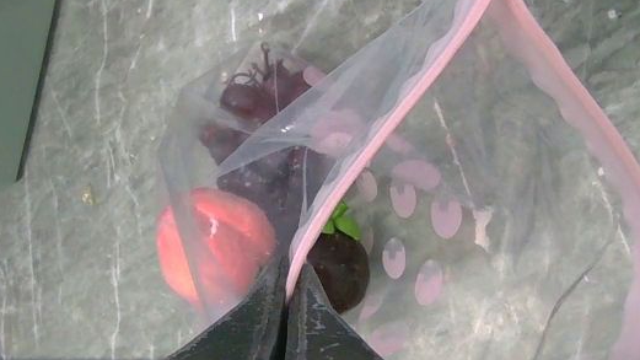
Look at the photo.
Q1. Which direction and how far sideways to align the fingertips with the peach? Reply in plain English.
A1. Close to 5.6 cm left.

Q2. how far till the fingertips are even with the peach
Reply in plain English.
A2. About 8.4 cm along the axis.

